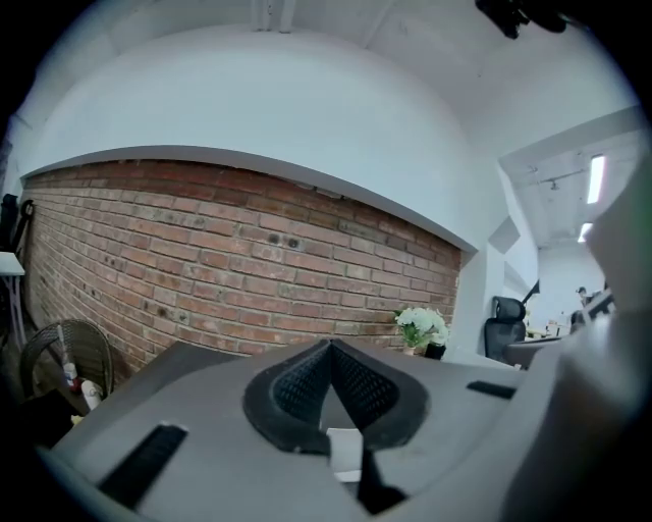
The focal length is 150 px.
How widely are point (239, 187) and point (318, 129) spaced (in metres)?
0.351

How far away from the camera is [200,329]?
0.431 m

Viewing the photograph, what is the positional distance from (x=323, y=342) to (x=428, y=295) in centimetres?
84.4

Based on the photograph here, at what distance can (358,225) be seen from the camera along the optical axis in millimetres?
624

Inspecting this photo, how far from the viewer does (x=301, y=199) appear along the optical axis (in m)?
0.559

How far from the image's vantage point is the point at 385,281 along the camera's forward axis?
65.1 centimetres

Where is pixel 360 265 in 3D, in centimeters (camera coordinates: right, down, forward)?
(13.6, 1.4, 61.8)

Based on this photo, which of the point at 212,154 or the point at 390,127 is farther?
the point at 390,127

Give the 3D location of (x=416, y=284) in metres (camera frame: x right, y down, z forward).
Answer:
(0.448, 0.115, 0.706)

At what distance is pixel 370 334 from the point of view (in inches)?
24.31

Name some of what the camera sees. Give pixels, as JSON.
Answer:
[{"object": "case", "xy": [344, 449]}]

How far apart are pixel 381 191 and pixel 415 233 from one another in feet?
1.158

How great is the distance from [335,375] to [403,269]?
69.1 centimetres

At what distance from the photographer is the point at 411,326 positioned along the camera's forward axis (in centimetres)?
47.9

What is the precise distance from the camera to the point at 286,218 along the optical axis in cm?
54.2

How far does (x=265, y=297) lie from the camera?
1.669 feet

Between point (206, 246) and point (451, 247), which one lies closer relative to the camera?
point (206, 246)
